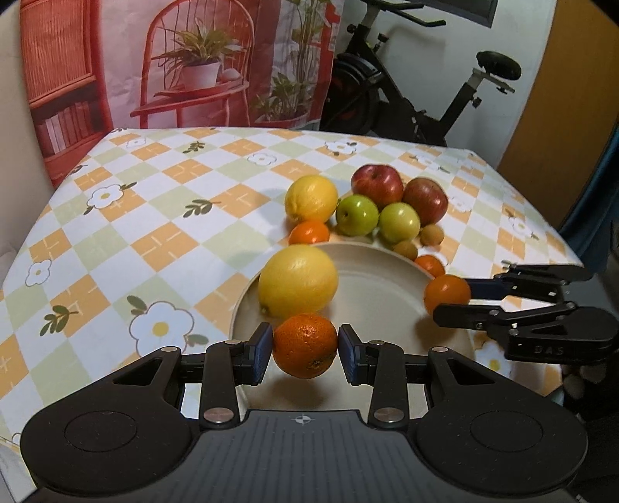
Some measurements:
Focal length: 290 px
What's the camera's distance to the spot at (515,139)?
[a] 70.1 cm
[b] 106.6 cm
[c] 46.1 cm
[a]
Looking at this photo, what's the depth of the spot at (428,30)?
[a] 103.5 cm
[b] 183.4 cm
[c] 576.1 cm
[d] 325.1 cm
[a]
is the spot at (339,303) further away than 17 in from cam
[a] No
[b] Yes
[a]
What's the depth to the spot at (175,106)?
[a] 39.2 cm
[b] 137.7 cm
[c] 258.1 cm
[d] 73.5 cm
[d]
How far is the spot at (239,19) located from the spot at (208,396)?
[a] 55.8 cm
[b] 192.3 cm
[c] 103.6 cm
[c]
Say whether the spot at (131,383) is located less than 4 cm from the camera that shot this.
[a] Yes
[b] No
[b]
